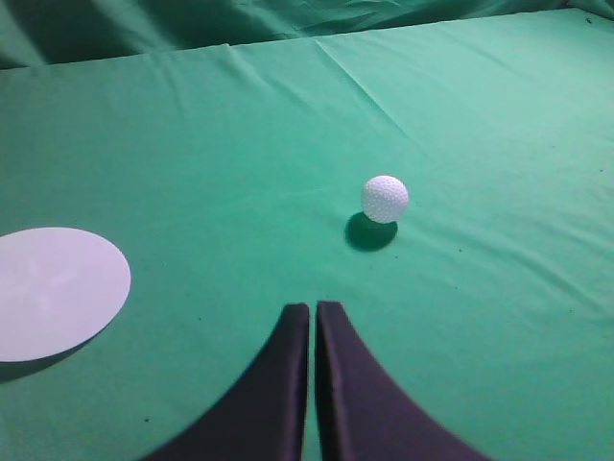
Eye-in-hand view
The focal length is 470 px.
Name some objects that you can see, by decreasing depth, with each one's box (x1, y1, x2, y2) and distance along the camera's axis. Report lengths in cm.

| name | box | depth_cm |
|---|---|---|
| white golf ball | [362, 176, 409, 224] | 37.6 |
| white plate | [0, 228, 130, 362] | 33.1 |

